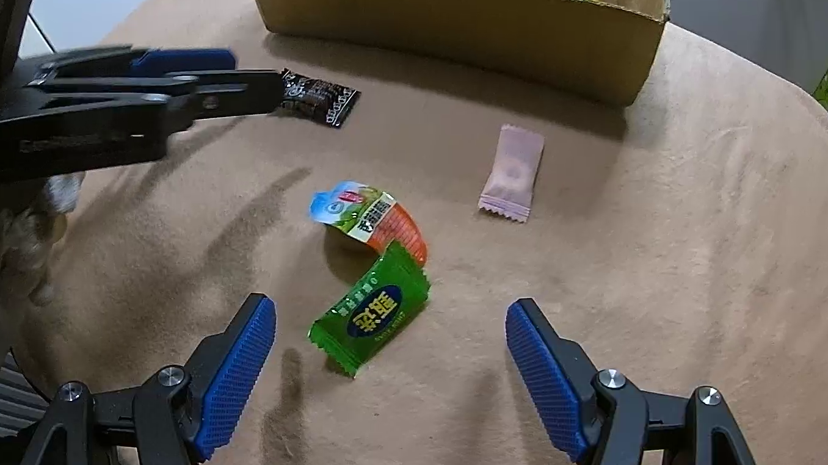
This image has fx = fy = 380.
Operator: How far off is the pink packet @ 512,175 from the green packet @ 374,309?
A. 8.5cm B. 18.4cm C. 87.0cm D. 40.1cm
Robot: A
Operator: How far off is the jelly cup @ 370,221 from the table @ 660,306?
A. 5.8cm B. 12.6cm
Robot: B
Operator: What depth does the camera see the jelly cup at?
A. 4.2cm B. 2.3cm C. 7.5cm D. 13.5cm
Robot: D
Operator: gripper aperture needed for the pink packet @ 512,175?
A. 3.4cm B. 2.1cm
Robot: B
